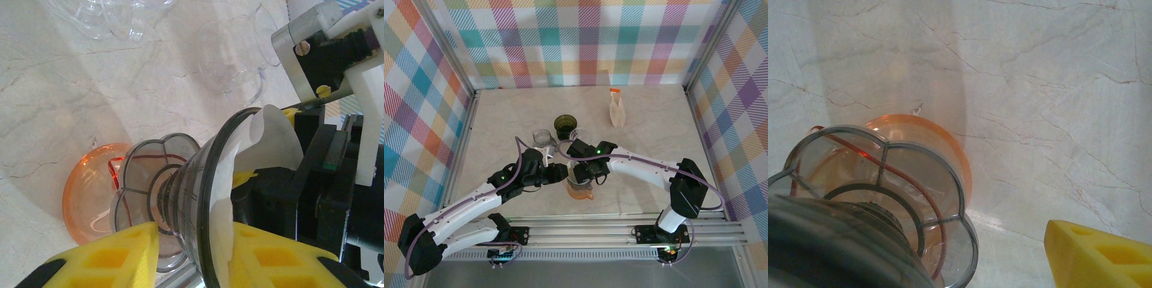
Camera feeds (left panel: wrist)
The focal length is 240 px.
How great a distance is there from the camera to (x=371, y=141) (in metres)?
0.105

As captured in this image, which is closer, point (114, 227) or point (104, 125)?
point (114, 227)

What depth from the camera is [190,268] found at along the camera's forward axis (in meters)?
0.301

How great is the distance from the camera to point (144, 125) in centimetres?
26.9

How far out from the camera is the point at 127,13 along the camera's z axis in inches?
10.50

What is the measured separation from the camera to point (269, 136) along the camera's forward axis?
5.01 inches

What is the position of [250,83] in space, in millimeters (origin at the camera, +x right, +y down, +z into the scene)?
(119, -117, 450)

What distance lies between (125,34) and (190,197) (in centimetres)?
23.0

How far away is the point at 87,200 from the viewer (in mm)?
214

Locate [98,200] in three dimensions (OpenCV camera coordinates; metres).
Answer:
(-0.085, 0.053, 0.221)

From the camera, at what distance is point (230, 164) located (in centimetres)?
8.8

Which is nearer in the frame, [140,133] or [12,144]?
[12,144]

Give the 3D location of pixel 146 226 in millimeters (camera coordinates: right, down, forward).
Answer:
(-15, 29, 83)

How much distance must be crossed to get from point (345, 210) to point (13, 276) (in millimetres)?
220

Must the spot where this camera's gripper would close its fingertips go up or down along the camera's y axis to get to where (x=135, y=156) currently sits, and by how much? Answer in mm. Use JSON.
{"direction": "up", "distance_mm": 28}

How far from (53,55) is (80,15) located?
5.3cm

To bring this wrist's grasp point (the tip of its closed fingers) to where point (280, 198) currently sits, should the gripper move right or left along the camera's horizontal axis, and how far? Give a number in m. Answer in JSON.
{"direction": "right", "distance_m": 0.037}

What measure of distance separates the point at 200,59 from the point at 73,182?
247 mm

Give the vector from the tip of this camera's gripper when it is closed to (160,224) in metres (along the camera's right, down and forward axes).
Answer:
(-0.020, 0.018, 0.065)

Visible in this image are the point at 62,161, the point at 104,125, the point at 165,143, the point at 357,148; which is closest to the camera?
the point at 357,148

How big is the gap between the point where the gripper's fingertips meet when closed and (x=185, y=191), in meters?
0.020

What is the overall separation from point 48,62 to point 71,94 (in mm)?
32

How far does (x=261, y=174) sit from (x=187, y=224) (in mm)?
44

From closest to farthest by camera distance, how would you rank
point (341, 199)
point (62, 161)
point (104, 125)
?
1. point (341, 199)
2. point (62, 161)
3. point (104, 125)

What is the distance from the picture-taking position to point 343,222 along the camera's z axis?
0.294 ft

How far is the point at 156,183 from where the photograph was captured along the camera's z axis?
0.160 m

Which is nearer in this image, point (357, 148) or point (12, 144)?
point (357, 148)
